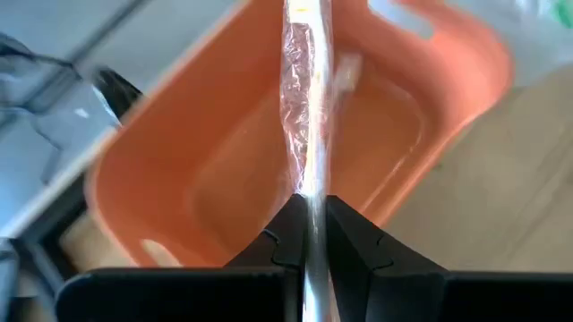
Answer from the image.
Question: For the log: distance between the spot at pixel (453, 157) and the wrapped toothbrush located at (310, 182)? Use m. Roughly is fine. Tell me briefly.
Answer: Around 0.14 m.

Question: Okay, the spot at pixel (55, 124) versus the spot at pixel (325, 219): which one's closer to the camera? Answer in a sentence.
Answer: The spot at pixel (325, 219) is closer.

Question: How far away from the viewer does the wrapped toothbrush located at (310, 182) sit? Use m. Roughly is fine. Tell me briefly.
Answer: 0.11 m, roughly.

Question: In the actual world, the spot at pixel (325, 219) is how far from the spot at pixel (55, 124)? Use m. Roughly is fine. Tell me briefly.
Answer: 1.67 m or so.

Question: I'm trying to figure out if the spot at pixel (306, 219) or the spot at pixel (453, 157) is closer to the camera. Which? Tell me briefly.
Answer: The spot at pixel (306, 219), by the look of it.

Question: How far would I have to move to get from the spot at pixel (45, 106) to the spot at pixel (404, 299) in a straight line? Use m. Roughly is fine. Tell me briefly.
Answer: approx 1.81 m

